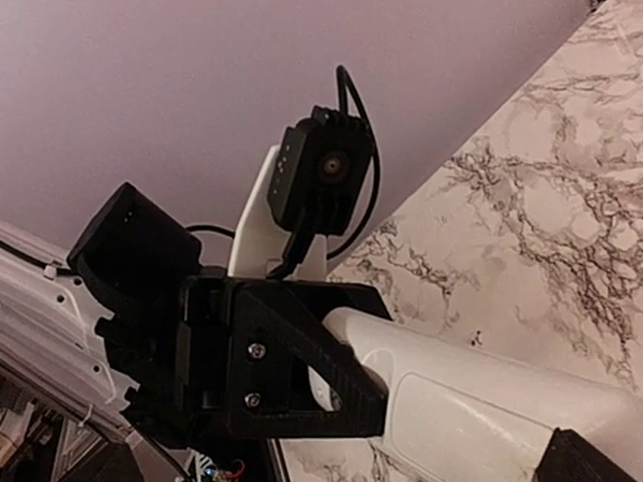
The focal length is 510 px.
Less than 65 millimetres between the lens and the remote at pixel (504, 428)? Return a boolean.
false
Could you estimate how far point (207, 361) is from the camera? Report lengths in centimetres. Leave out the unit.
21.6
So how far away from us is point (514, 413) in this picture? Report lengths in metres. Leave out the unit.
0.111
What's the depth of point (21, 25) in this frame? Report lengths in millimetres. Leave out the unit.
495
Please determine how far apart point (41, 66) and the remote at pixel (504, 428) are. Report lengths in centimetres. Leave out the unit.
61.7
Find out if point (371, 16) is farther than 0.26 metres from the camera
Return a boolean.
true
